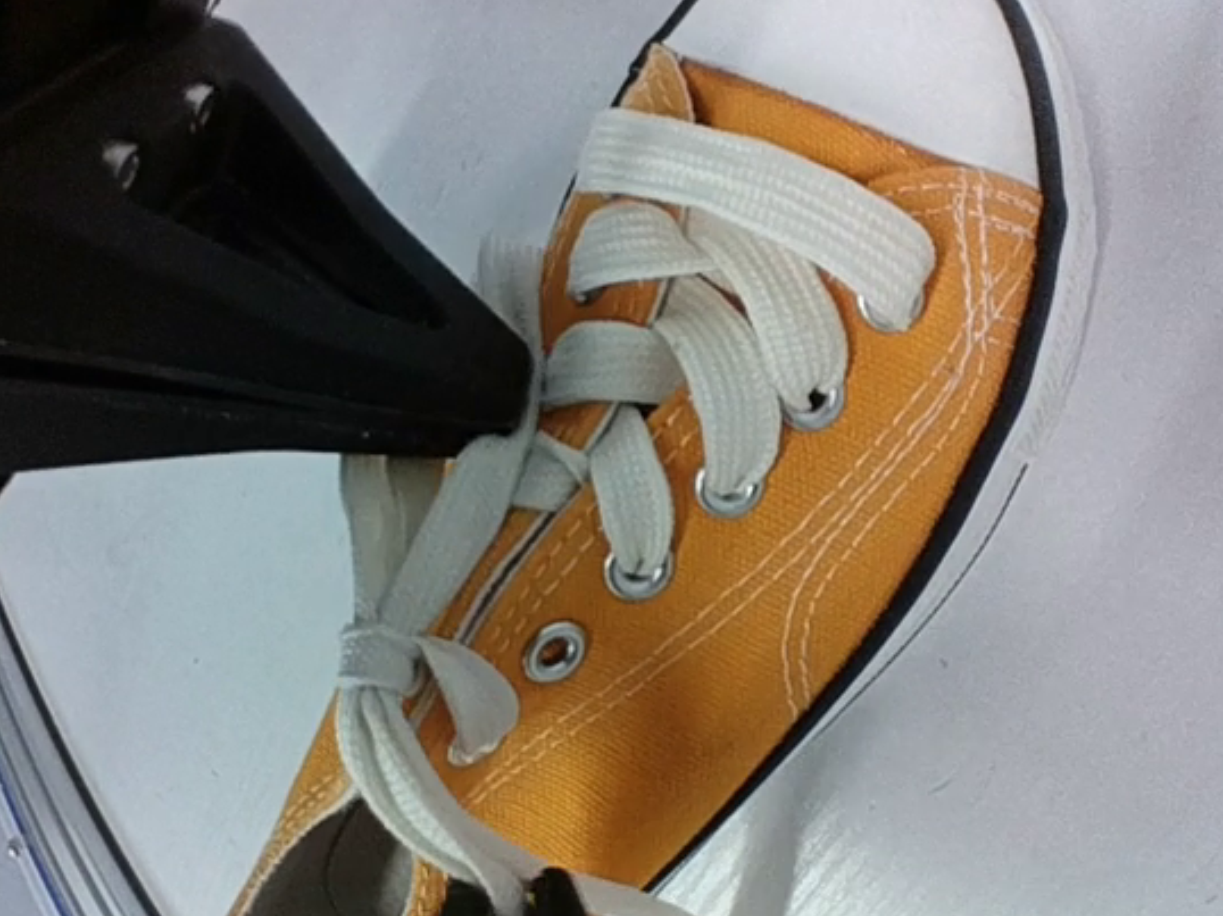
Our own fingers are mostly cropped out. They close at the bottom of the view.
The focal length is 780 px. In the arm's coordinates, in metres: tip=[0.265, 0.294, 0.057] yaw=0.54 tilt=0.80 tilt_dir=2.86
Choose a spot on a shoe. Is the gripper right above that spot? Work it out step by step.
Shoe: pixel (799, 307)
Going straight down, the gripper lands at: (595, 854)
Gap right in the image ≈ 0.033 m
Gap up in the image ≈ 0.075 m
Image right, in the arm's axes = (cos(yaw), sin(yaw)) = (cos(0.54), sin(0.54)) = (0.858, 0.514)
Image up, in the arm's axes = (-sin(yaw), cos(yaw)) = (-0.514, 0.858)
Move = gap right * image right + gap up * image up = 0.033 * (0.858, 0.514) + 0.075 * (-0.514, 0.858) = (-0.010, 0.081) m
Goal = tip + move = (0.265, 0.294) + (-0.010, 0.081) = (0.255, 0.375) m
Length of the move = sqrt((-0.010)^2 + 0.081^2) = 0.082 m
Lined up (within 0.02 m)? 0.082 >= 0.02, so no
